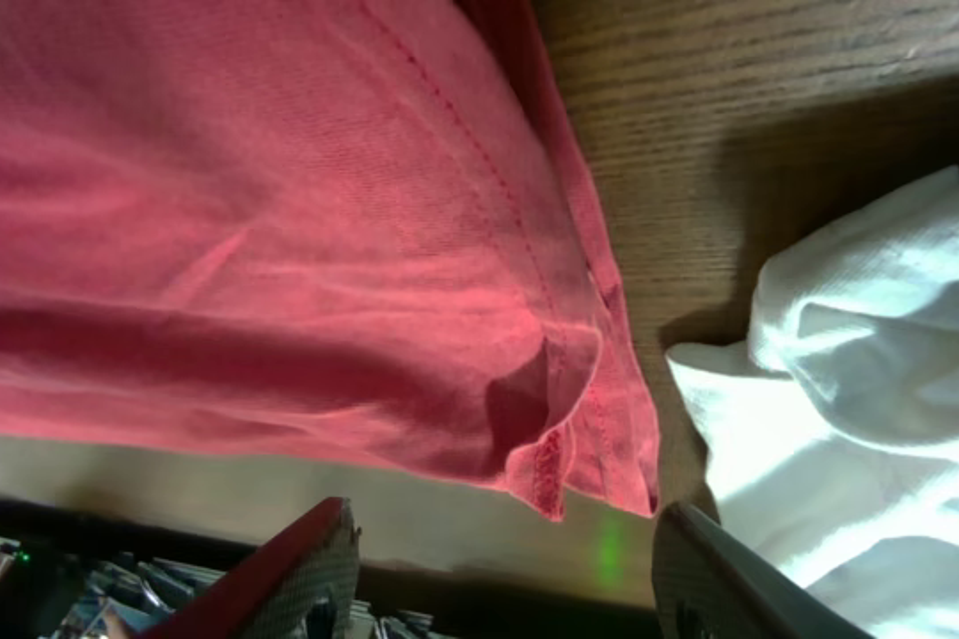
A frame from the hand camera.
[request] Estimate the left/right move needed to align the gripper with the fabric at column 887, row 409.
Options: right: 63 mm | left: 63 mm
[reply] right: 63 mm
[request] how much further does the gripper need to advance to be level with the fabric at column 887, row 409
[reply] 8 mm
